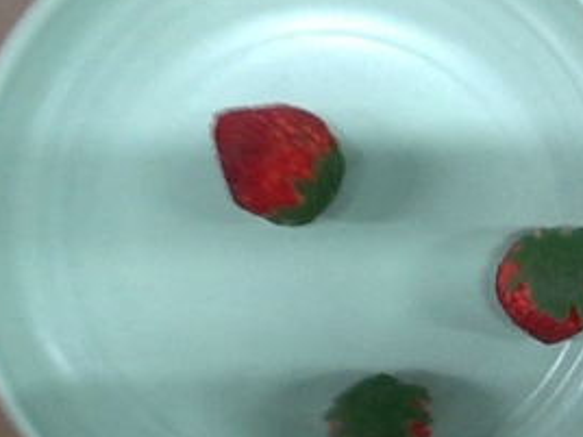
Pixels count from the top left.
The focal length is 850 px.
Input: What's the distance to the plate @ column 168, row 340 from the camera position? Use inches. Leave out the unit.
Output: 9.9
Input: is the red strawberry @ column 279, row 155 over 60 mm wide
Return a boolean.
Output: false
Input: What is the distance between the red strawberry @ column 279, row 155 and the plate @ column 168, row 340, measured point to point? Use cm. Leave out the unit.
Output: 7.4
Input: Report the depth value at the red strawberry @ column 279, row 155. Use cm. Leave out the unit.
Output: 21.9
